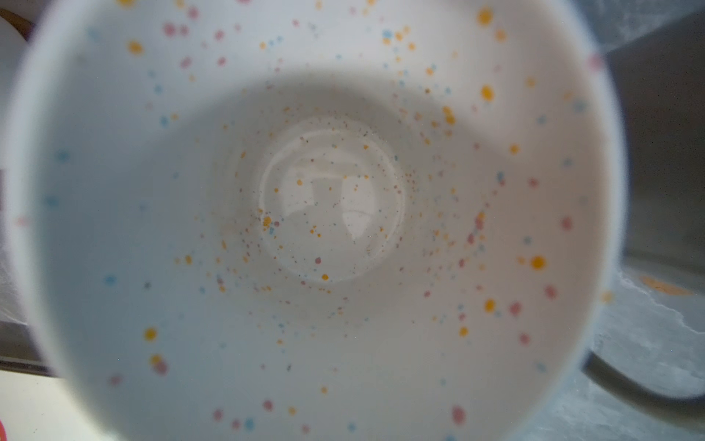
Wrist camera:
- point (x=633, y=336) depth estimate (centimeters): 16.5
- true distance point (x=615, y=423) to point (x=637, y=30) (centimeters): 23.8
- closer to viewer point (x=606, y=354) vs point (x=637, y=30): point (x=637, y=30)
